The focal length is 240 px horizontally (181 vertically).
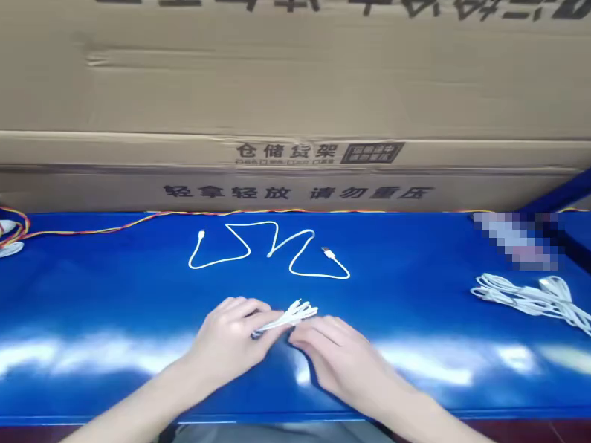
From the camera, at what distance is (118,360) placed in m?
0.278

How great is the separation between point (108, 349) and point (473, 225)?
27.80 inches

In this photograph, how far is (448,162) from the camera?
41.3 centimetres

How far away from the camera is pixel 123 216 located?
1.474 feet

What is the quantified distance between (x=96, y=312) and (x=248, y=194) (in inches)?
13.31

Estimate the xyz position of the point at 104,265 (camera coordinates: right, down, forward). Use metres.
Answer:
(-0.323, 0.100, 0.358)

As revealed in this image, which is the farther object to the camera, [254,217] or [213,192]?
[254,217]

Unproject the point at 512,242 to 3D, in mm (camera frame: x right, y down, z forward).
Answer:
(405, 50, 524)

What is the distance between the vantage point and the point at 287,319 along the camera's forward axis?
333mm

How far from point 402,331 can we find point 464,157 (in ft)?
1.167

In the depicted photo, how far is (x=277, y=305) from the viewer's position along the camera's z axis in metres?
0.355

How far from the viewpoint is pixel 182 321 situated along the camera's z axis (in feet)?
1.075

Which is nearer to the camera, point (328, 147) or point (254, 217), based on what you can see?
point (328, 147)

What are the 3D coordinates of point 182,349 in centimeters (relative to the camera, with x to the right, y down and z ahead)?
(-15.1, 22.4, 30.3)

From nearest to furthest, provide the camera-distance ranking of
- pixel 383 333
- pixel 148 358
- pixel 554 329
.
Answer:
pixel 148 358, pixel 383 333, pixel 554 329

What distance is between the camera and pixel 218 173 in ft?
1.197

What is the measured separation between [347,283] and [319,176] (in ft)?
0.768

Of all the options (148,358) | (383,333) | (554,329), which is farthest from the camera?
(554,329)

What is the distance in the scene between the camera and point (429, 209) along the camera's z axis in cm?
55.0

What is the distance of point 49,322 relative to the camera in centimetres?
29.9

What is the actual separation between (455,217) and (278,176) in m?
0.413

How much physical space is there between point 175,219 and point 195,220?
0.140 ft

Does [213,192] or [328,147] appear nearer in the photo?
[328,147]
